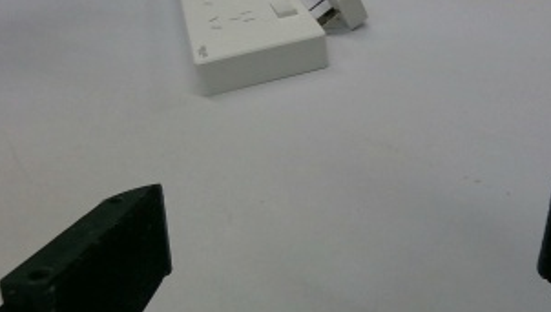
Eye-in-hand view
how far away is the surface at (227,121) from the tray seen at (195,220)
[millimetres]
Not found
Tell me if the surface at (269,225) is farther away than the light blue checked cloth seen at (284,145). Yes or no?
Not in view
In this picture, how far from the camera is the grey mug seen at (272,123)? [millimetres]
No grey mug visible
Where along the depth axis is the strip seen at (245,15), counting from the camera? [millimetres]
288 millimeters
